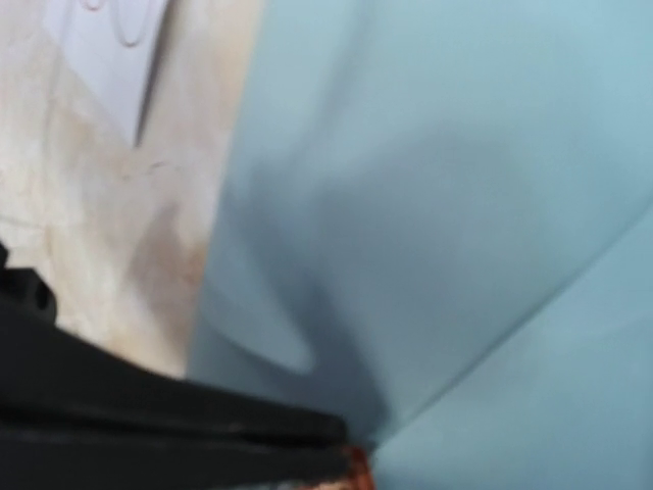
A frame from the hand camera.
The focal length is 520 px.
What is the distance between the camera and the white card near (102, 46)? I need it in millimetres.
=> 155 millimetres
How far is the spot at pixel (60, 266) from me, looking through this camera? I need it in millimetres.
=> 205 millimetres
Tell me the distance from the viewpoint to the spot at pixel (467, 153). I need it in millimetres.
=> 71 millimetres
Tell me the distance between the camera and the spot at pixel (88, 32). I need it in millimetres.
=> 163 millimetres
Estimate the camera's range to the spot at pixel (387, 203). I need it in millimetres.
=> 82 millimetres
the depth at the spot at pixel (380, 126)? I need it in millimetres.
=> 82 millimetres
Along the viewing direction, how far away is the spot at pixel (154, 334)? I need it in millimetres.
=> 146 millimetres
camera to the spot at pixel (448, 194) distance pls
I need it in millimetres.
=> 74 millimetres
